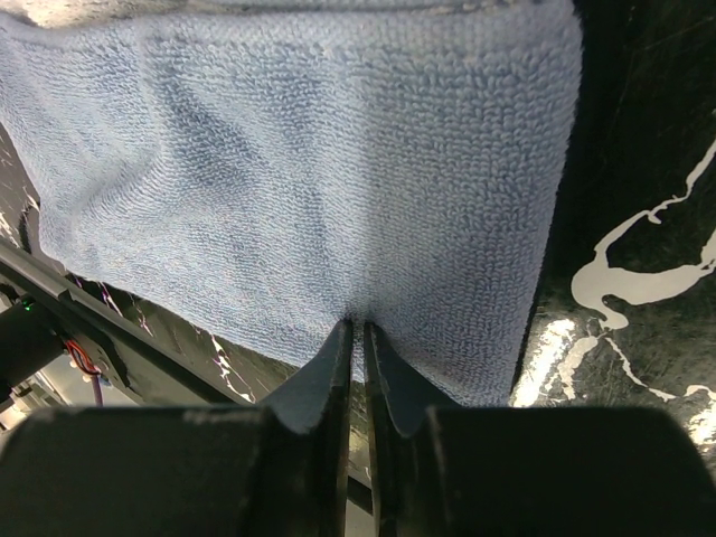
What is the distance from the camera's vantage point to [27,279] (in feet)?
1.312

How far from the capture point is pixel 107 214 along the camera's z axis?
0.539 ft

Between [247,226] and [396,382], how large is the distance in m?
0.068

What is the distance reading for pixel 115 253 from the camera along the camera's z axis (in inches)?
7.38

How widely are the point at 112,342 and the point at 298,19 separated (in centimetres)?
36.5

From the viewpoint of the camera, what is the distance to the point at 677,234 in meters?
0.086

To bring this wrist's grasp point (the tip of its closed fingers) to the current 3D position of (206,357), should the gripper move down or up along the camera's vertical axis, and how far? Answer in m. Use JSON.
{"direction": "down", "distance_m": 0.033}

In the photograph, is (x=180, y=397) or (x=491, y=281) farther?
(x=180, y=397)

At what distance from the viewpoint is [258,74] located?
0.092 meters

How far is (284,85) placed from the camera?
3.59 inches

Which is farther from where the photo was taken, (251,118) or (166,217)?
(166,217)

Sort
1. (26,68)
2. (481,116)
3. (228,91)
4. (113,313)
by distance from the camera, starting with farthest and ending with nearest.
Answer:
(113,313)
(26,68)
(228,91)
(481,116)

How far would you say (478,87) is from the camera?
0.244 ft

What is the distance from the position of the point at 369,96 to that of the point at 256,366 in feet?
0.600

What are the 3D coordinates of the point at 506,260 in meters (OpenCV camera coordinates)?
(0.031, -0.003, 0.095)

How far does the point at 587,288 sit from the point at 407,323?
0.151 ft

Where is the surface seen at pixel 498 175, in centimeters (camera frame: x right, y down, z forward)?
(2.6, -1.9, 8.3)

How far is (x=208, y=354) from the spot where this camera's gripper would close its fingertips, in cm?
15.0

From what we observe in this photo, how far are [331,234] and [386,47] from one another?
1.93 inches

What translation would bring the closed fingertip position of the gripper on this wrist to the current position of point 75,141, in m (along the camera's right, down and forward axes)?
(-0.102, -0.067, 0.007)

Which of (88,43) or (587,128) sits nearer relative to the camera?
(587,128)

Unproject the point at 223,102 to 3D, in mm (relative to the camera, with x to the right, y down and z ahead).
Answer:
(-33, -40, 103)

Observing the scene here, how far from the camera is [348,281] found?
12.2 centimetres

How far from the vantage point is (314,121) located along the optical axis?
0.308 feet

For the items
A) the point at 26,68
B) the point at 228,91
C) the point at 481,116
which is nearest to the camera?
the point at 481,116

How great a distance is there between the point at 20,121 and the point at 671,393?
0.797 ft

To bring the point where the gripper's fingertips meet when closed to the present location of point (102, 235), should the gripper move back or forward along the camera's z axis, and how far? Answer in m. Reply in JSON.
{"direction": "forward", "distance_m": 0.031}
